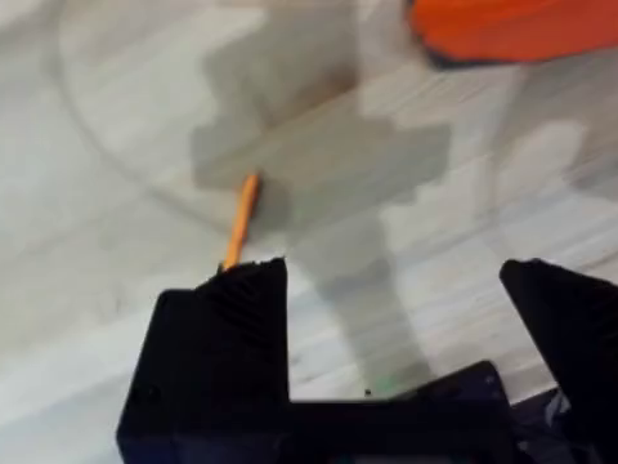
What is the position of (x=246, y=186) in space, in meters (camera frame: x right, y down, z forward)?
(-0.046, -0.034, 0.346)

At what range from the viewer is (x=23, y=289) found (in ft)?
1.189

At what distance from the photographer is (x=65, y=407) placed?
1.356ft

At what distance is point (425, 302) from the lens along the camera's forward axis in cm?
41.6

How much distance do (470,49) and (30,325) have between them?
0.387m

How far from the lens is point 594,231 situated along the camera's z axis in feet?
1.340

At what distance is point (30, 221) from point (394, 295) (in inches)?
11.67

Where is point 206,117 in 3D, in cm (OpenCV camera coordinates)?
(-7.2, -8.0, 32.9)

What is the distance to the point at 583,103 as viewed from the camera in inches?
14.23

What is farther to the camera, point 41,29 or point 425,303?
point 425,303

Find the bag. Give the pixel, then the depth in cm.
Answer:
[545,27], 26.4 cm

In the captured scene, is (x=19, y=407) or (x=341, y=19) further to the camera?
(x=19, y=407)

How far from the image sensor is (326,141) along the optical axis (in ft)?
1.137

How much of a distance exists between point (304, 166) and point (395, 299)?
0.478ft

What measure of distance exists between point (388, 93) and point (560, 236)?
199 mm

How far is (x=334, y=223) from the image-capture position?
1.227 feet

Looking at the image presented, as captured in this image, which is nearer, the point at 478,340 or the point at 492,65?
the point at 492,65

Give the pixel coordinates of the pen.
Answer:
(240, 219)

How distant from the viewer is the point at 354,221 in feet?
1.231
